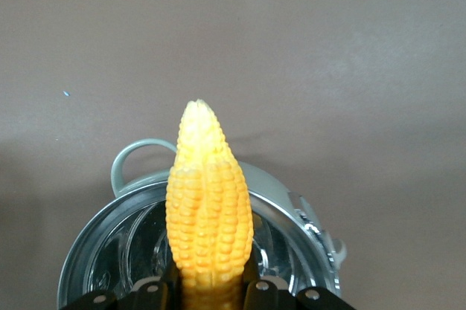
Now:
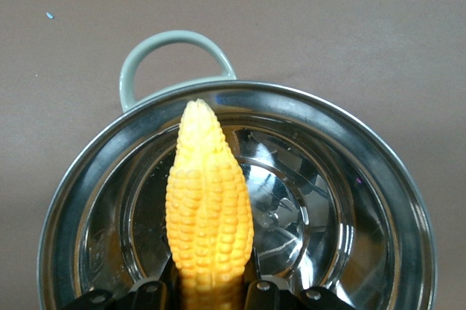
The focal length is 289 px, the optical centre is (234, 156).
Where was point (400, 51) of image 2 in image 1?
[348, 115]
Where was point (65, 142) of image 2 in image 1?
[80, 190]
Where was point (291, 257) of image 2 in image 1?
hidden
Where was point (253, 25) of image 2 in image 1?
[225, 97]
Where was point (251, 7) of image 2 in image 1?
[223, 82]
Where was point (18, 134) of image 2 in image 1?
[44, 185]
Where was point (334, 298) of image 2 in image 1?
on the gripper
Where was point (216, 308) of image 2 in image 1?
moved
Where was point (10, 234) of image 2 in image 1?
[39, 261]
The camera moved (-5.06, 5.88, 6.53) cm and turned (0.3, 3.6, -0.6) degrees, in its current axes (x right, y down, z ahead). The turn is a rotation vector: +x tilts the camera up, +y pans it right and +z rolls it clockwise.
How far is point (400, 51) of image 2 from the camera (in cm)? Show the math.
Match in image 1: (348, 115)
Lens distortion: small
Corrected for the turn = (348, 115) rotated by (-0.3, -3.6, 0.6) degrees = (328, 119)
Shift in x = 328 - 400 = -72 px
Pixels from centre = 328 - 234 = 94 px
Depth = (focal length * move right - pixels from centre * move ahead) / shift = (289 * (-5.06) - 94 * 6.53) / (-72) = (-1462.34 - 613.82) / (-72) = -2076.16 / (-72) = 28.8 cm
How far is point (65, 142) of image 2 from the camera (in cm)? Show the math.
Match in image 1: (80, 190)
Lens distortion: small
Corrected for the turn = (80, 190) rotated by (-0.3, -3.6, 0.6) degrees = (55, 191)
Shift in y = 191 - 142 = 49 px
Pixels from centre = 191 - 156 = 35 px
Depth = (focal length * move down - pixels from centre * move ahead) / shift = (289 * 5.88 - 35 * 6.53) / 49 = (1699.32 - 228.55) / 49 = 1470.77 / 49 = 30.0 cm
